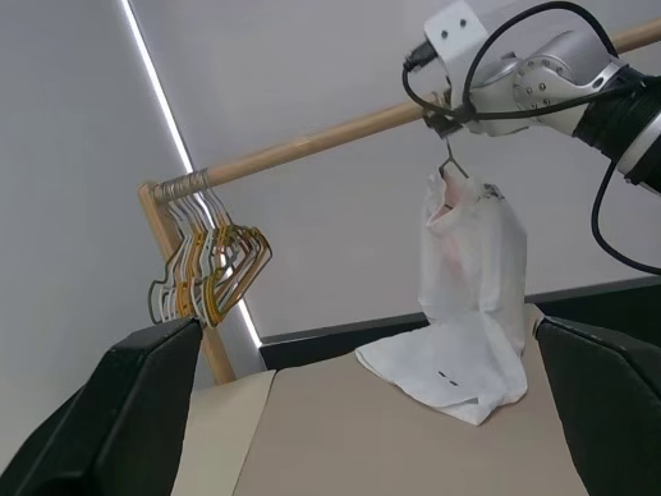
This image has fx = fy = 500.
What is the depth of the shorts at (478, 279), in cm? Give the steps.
Physical size ≈ 24.6 cm
Endpoints: (426, 406), (510, 205)
Apparent size = √((510 - 426)² + (406 - 205)²) = 218 px
Distance from the camera = focal length × physical size / apparent size = 500 × 24.6 / 218 = 56.4 cm
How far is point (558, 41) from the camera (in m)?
0.360
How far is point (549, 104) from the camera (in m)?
0.366
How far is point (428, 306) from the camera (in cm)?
65.7
